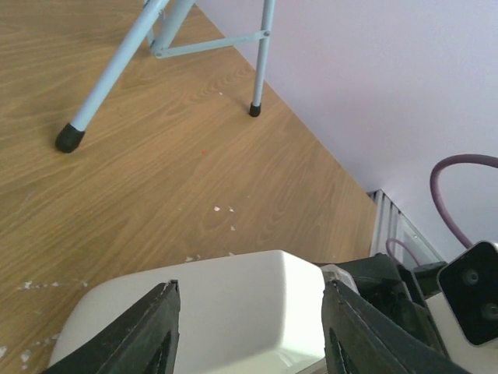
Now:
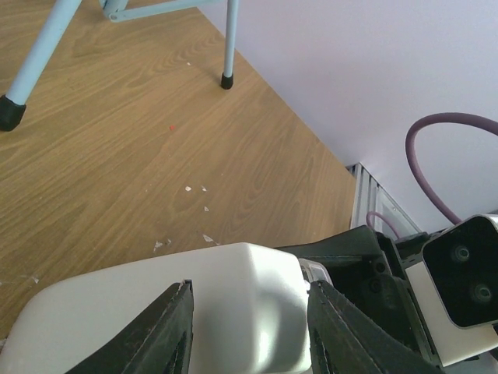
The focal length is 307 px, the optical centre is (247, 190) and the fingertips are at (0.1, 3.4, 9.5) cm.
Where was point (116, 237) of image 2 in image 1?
[152, 250]
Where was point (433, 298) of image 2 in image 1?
[450, 323]
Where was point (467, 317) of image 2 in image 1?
[480, 335]
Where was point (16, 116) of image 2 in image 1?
[77, 140]
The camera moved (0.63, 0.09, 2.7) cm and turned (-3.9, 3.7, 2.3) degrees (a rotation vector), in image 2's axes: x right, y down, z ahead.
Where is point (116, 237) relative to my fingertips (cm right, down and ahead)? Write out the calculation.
Same point in image 1: (152, 250)
Lens distortion: small, but the point shifts too little to triangulate reliably
Depth by eye ≈ 27.3 cm
Right of the camera ≈ -11.8 cm
Down from the camera ≈ 4.2 cm
From the fingertips = (right, down, depth) − fingertips = (-11.8, 4.2, 27.3) − (0.1, 3.4, 9.5) = (-11.9, 0.8, 17.8) cm
Between the fingers? no
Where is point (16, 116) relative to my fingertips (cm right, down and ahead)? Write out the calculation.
Same point in image 1: (77, 140)
Lens distortion: small
With the camera's turn undone = (77, 140) rotated by (3.9, -3.7, -2.3) degrees = (45, 124)
Shift in x = 45 − 16 = 29 px
Pixels from centre = 45 − 247 = -202 px
Depth = (focal length × move right − pixels from centre × move ahead) / shift = (307 × 0.63 − (-202) × 2.7) / 29 = (193.41 − (-545.4)) / 29 = 738.81 / 29 = 25.5 cm
Right of the camera ≈ -19.5 cm
Down from the camera ≈ -6.2 cm
From the fingertips = (right, down, depth) − fingertips = (-19.5, -6.2, 25.5) − (0.1, 3.4, 9.5) = (-19.6, -9.6, 16.0) cm
Between the fingers? no
